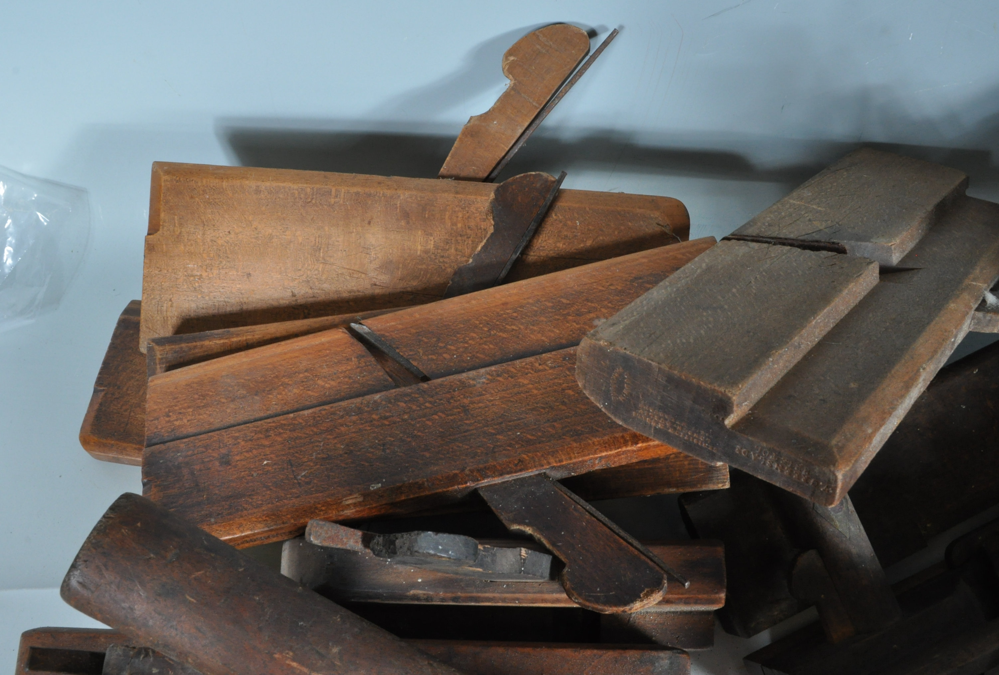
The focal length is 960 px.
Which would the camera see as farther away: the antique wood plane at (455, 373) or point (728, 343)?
The antique wood plane at (455, 373).
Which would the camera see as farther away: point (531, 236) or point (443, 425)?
Point (531, 236).
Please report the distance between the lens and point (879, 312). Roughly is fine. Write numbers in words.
Three hundred forty-four millimetres.
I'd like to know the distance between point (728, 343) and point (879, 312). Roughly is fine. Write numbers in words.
Sixty-nine millimetres.
